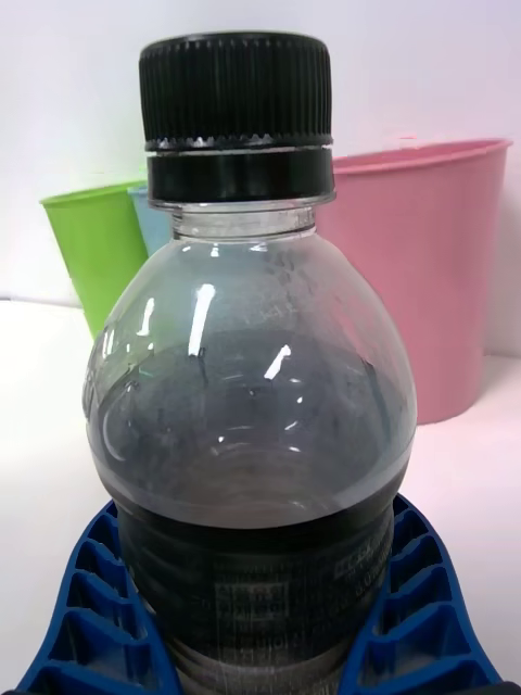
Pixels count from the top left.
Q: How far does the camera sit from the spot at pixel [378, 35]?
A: 39.7 cm.
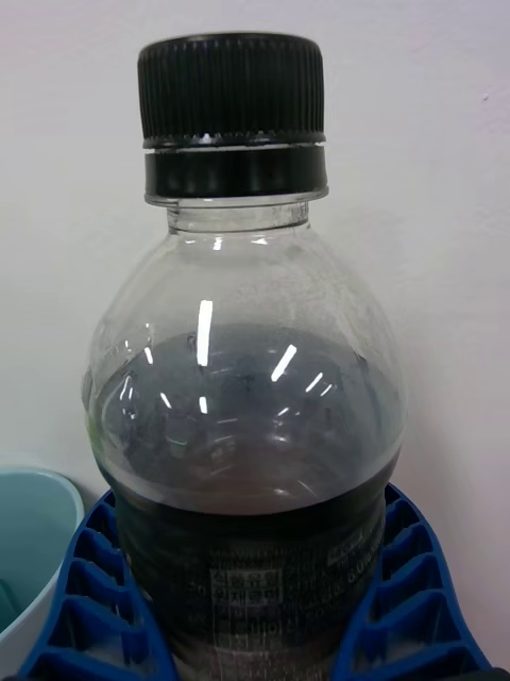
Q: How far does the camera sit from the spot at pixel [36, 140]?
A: 22.0 cm.
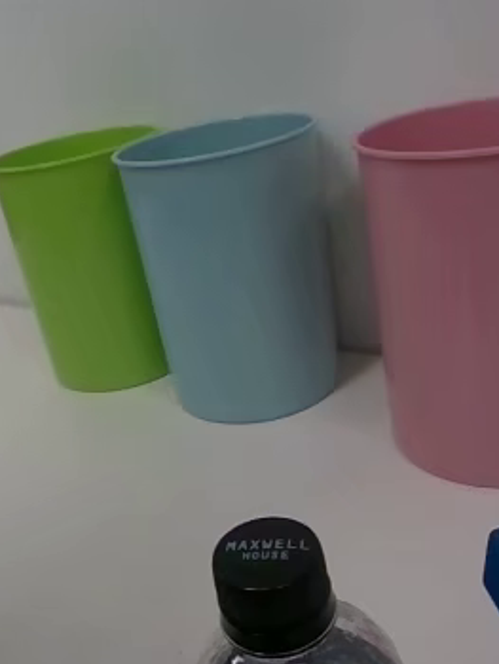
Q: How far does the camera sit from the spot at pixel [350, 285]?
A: 68.1 cm.
